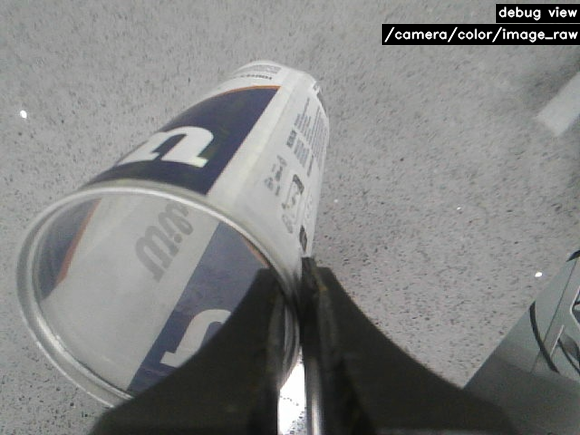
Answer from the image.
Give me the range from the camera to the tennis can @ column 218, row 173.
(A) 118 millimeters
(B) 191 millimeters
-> (A) 118 millimeters
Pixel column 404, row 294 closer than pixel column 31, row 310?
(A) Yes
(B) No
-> (B) No
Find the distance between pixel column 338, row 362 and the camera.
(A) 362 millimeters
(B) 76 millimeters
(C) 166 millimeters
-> (B) 76 millimeters
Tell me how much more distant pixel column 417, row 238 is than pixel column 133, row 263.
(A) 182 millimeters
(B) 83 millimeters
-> (A) 182 millimeters
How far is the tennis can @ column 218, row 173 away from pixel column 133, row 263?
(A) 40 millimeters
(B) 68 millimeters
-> (B) 68 millimeters
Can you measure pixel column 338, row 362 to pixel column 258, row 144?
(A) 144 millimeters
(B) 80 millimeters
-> (B) 80 millimeters
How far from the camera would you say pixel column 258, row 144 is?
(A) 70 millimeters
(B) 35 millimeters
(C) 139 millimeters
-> (C) 139 millimeters
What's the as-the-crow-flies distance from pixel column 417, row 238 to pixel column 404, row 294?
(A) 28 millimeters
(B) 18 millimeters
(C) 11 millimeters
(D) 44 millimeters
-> (D) 44 millimeters
